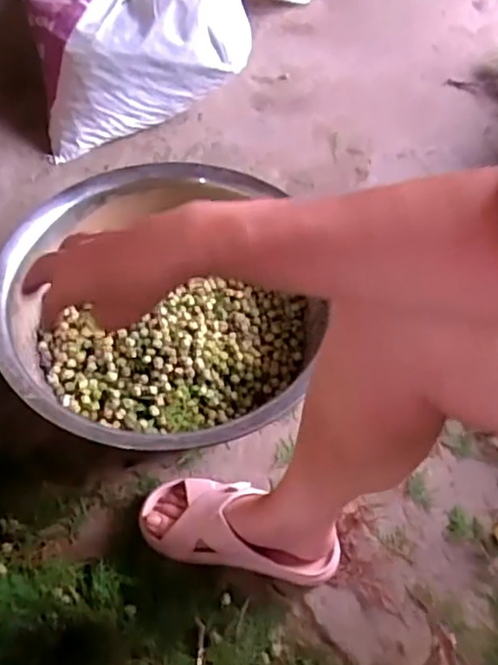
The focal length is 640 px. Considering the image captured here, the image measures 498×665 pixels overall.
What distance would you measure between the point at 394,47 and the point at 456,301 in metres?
1.173

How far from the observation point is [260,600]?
30.05 inches

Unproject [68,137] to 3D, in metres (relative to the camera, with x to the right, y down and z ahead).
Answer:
(-0.319, -0.345, 1.117)

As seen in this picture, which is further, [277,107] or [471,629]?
[277,107]

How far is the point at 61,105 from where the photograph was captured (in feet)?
3.571

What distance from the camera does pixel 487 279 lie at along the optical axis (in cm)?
37.2

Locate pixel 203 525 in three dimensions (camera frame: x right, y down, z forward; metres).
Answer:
(-0.053, 0.221, 0.743)

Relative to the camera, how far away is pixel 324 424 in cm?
56.1

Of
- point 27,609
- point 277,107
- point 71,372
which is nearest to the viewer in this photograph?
point 27,609

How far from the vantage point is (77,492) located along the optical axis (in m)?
0.818

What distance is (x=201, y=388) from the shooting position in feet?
2.721

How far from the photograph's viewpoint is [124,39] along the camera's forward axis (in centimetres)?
106.1

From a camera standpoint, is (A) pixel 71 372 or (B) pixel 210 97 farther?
(B) pixel 210 97

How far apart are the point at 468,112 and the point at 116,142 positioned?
68.0 cm

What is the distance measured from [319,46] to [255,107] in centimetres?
24.0

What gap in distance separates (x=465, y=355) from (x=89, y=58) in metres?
0.899

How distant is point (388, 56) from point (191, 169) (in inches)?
26.22

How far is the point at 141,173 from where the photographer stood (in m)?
0.926

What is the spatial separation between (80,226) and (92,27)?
0.405m

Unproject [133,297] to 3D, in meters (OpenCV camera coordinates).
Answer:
(-0.072, -0.022, 0.396)

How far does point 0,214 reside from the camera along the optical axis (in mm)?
1055

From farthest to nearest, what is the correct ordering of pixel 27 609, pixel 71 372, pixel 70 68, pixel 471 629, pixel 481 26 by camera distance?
1. pixel 481 26
2. pixel 70 68
3. pixel 71 372
4. pixel 471 629
5. pixel 27 609

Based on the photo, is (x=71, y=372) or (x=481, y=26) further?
(x=481, y=26)
